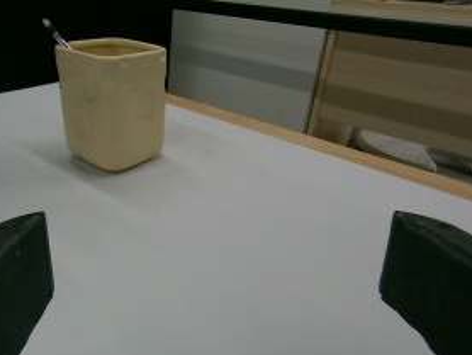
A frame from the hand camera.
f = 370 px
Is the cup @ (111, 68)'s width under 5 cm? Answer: no
